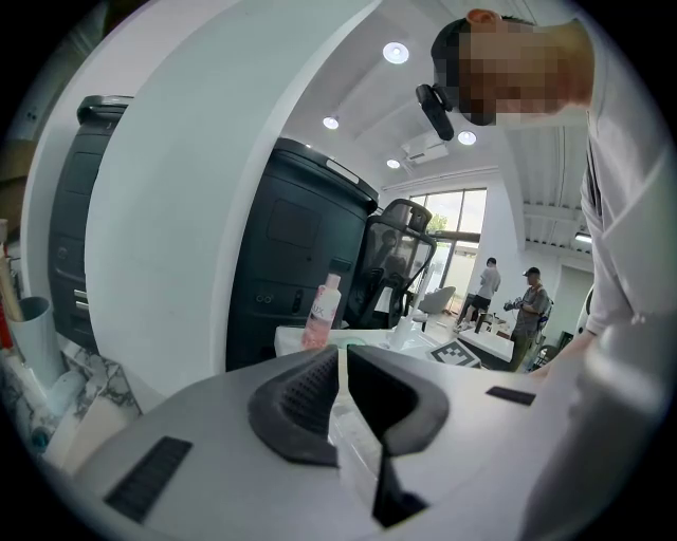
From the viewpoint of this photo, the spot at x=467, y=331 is 101.0 centimeters away.
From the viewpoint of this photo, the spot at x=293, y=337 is 39.5 centimeters away.
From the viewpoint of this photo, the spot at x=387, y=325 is 93.8 centimeters away.
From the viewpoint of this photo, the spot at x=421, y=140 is 365.0 centimeters away.
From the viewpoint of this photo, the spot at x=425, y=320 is 132.5 centimeters away.
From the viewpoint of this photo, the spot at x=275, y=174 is 41.0 centimeters away.
